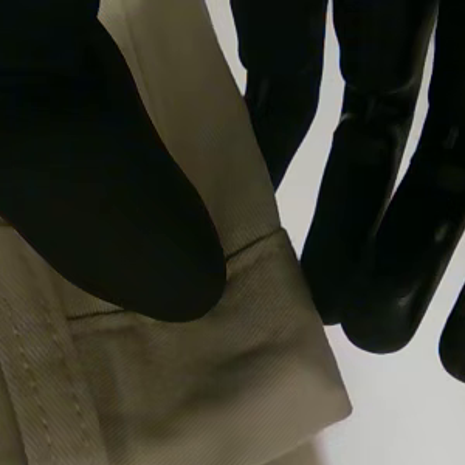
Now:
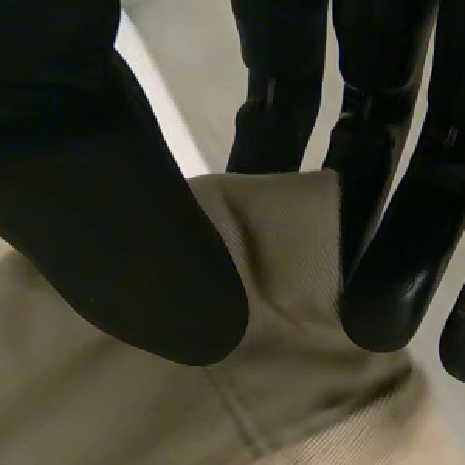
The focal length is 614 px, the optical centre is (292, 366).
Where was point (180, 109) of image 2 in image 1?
out of view
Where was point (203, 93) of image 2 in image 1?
out of view
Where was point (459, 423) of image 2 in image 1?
out of view
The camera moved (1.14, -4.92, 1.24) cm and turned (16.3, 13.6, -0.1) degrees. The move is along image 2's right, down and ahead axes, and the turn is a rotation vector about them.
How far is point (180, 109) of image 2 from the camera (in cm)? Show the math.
In image 1: out of view, so can't triangulate
Depth by eye ≈ 80.7 cm
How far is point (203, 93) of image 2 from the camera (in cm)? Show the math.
In image 1: out of view, so can't triangulate
Depth by eye ≈ 79.7 cm
